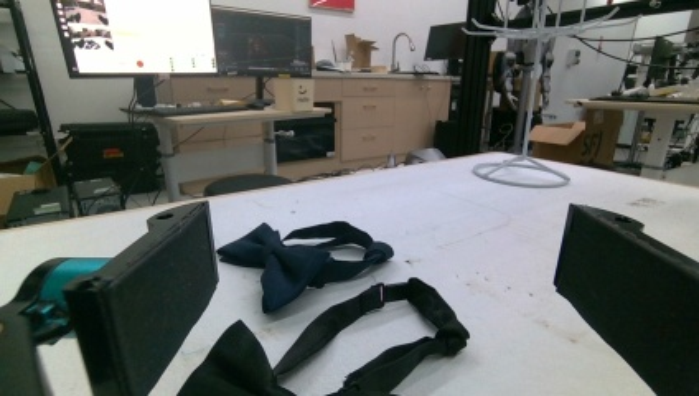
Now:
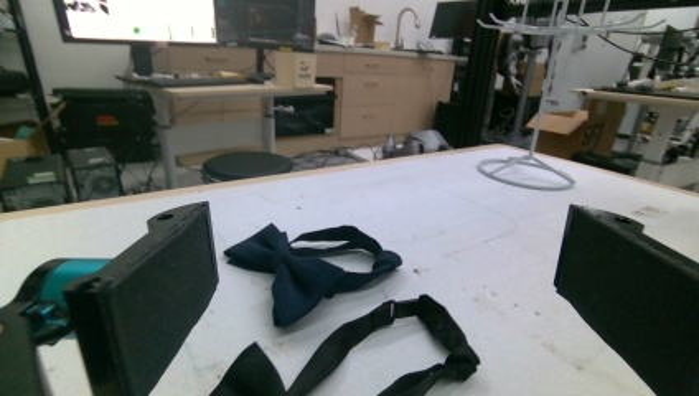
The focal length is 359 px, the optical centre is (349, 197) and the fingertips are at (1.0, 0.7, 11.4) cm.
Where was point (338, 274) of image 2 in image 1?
[326, 259]
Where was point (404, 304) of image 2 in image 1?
[393, 287]
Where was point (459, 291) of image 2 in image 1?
[451, 277]
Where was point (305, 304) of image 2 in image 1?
[293, 289]
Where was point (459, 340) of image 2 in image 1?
[448, 317]
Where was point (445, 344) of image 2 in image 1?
[435, 322]
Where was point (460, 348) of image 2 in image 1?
[449, 324]
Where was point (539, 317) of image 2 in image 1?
[533, 298]
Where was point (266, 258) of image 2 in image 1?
[256, 252]
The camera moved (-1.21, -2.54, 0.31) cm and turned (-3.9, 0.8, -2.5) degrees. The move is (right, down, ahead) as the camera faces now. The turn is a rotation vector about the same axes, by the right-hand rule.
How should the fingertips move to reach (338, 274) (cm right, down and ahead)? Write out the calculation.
Same point in image 1: (326, 259)
Lens distortion: small
Without the rotation = (326, 259) rotated by (3.9, -0.8, 2.5) degrees = (319, 233)
Disparity in y = 233 - 274 = -41 px
Pixels from centre = 233 - 197 = 36 px
Depth = (focal length × move down - pixels from centre × move ahead) / disparity = (359 × (-2.54) - 36 × 0.31) / (-41) = (-911.86 - 11.16) / (-41) = -923.02 / (-41) = 22.5 cm
Right of the camera = (x - centre x) × depth / focal length = (338 - 349) × 22.5 / 359 = -0.7 cm
Down from the camera = (y - centre y) × depth / focal length = (274 - 197) × 22.5 / 359 = 4.8 cm
From the fingertips = (right, down, depth) - fingertips = (-0.7, 4.8, 22.5) - (1.0, 0.7, 11.4) = (-1.7, 4.1, 11.1) cm
Would closing now pinch that exact spot? no
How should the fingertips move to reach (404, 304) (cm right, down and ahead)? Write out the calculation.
Same point in image 1: (393, 287)
Lens distortion: small
Without the rotation = (393, 287) rotated by (3.9, -0.8, 2.5) degrees = (384, 263)
Disparity in y = 263 - 304 = -41 px
Pixels from centre = 263 - 197 = 66 px
Depth = (focal length × move down - pixels from centre × move ahead) / disparity = (359 × (-2.54) - 66 × 0.31) / (-41) = (-911.86 - 20.46) / (-41) = -932.32 / (-41) = 22.7 cm
Right of the camera = (x - centre x) × depth / focal length = (404 - 349) × 22.7 / 359 = 3.5 cm
Down from the camera = (y - centre y) × depth / focal length = (304 - 197) × 22.7 / 359 = 6.8 cm
From the fingertips = (right, down, depth) - fingertips = (3.5, 6.8, 22.7) - (1.0, 0.7, 11.4) = (2.5, 6.1, 11.3) cm
Would closing now pinch that exact spot? no
